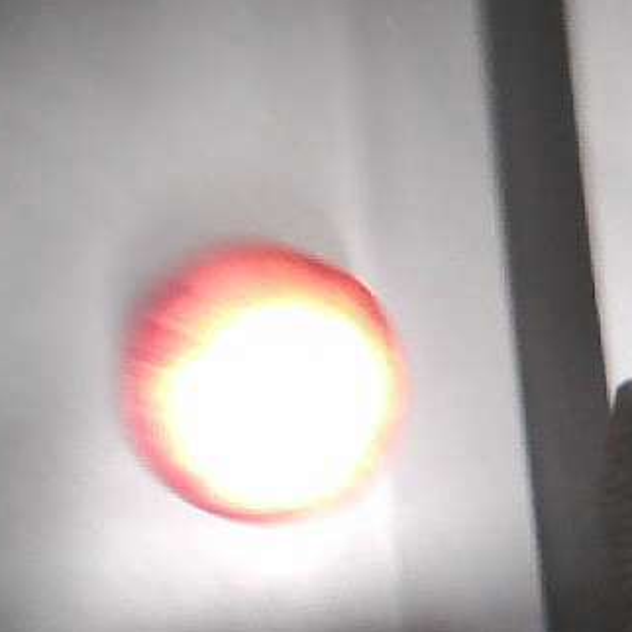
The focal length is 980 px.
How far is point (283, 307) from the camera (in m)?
0.259
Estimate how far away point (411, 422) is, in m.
0.320
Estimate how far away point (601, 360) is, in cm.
26.8
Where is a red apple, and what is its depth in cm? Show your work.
Pixel: (263, 383)
Edge pixels: (202, 506), (324, 262)
Apparent span = √((324 − 202)² + (506 − 262)²) = 273 px
Physical span ≈ 7.1 cm
Depth = focal length × physical span ÷ apparent span = 980 × 7.1 ÷ 273 = 25.5 cm
